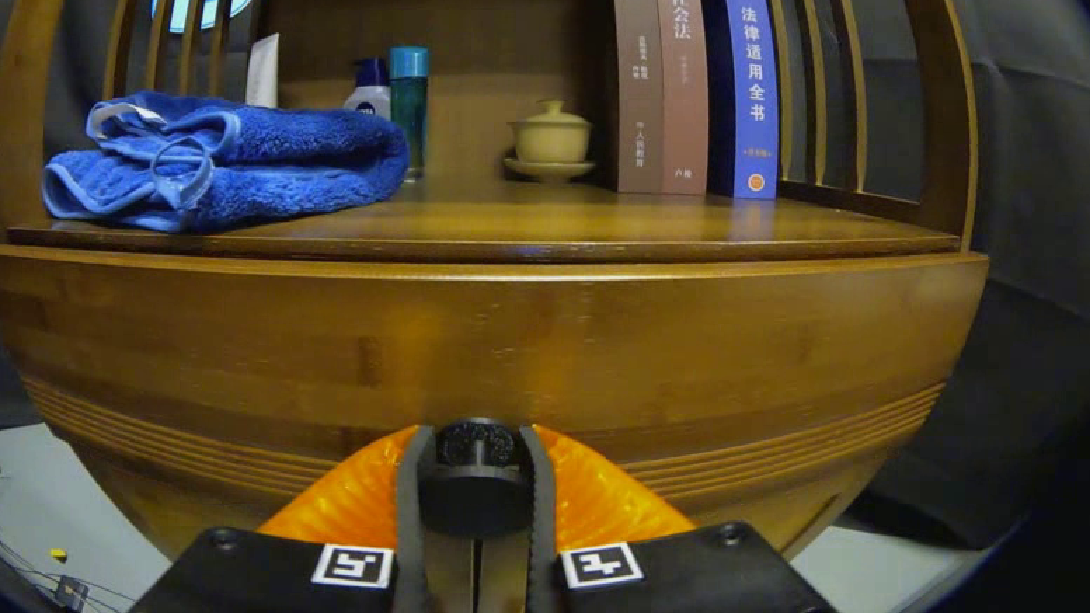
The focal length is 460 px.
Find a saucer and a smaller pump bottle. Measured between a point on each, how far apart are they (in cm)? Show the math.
Saucer: pixel (549, 171), depth ≈ 39.2 cm
Smaller pump bottle: pixel (369, 94), depth ≈ 41.1 cm
Offset in the image plane ≈ 19.0 cm
Depth offset = 41.1 - 39.2 = 1.9 cm
Straight-line distance = sqrt(offset in the image plane^2 + depth offset^2) = sqrt(19.0^2 + 1.9^2) = 19.1 cm
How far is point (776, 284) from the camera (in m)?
0.129
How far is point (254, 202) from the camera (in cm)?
17.2
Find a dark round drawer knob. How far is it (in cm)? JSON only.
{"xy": [474, 476], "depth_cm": 10.5}
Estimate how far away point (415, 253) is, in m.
0.149
